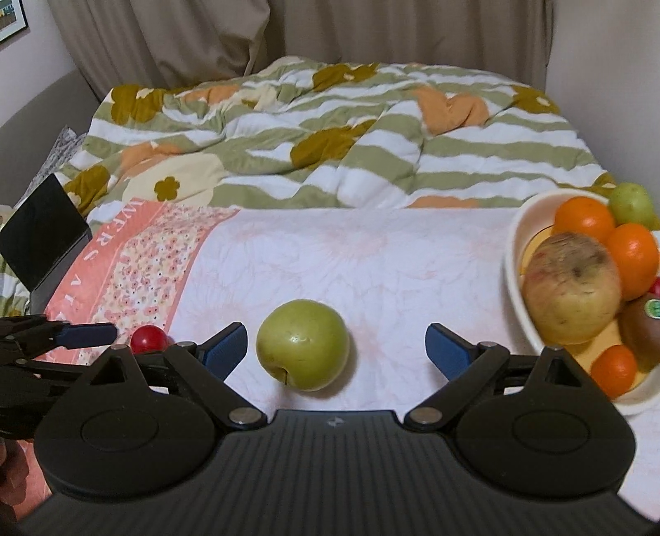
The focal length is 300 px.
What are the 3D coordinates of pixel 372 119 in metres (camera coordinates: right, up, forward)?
(0.094, 0.333, 0.713)

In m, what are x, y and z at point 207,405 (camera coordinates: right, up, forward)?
(-0.029, -0.035, 0.060)

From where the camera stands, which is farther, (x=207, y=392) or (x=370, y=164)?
(x=370, y=164)

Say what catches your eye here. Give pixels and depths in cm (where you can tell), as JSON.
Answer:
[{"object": "dark box", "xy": [45, 234]}, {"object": "red fruit", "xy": [149, 337], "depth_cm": 19.5}, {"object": "white oval dish", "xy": [515, 264], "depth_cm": 19.1}, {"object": "green apple", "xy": [303, 344], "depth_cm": 16.1}]

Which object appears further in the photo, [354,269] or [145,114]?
[145,114]

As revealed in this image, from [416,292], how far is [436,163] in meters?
0.49

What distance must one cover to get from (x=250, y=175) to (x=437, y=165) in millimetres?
403

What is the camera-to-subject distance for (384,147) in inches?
22.53

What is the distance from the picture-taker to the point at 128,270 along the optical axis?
0.27 m

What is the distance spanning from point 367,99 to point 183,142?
0.54 meters

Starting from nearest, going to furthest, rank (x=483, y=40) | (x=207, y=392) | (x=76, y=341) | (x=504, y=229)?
(x=207, y=392) → (x=76, y=341) → (x=504, y=229) → (x=483, y=40)

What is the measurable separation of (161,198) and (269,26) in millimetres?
870

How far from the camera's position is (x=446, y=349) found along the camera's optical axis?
0.11 metres

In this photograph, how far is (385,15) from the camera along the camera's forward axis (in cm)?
94.0

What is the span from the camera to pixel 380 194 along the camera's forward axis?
0.53 meters

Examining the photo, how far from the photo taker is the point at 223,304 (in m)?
0.23

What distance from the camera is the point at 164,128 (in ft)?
2.59

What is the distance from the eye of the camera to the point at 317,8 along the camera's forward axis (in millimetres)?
935
